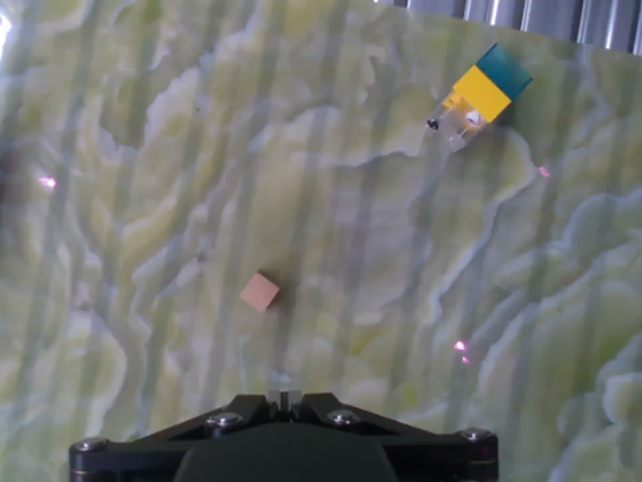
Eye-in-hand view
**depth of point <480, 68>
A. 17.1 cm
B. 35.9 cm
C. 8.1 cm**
B. 35.9 cm

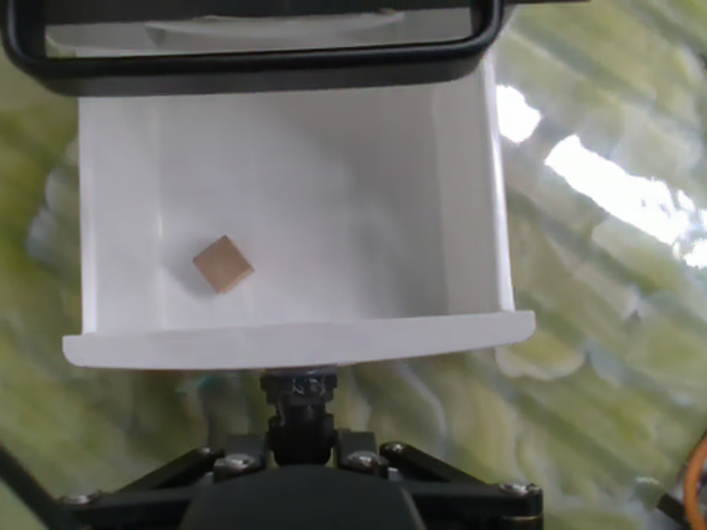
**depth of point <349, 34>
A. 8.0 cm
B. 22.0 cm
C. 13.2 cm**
B. 22.0 cm

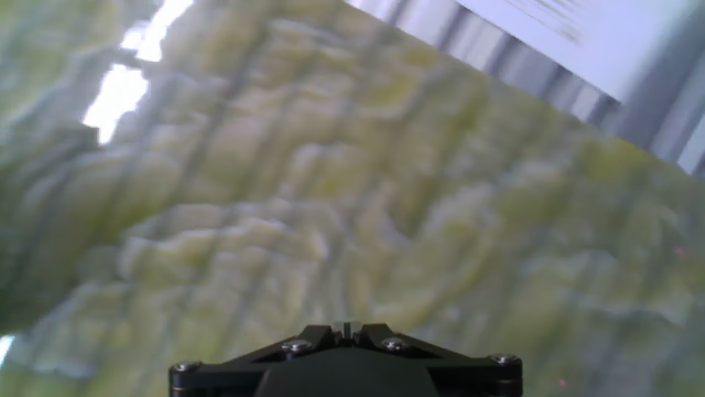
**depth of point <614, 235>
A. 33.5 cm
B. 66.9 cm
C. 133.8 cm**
A. 33.5 cm

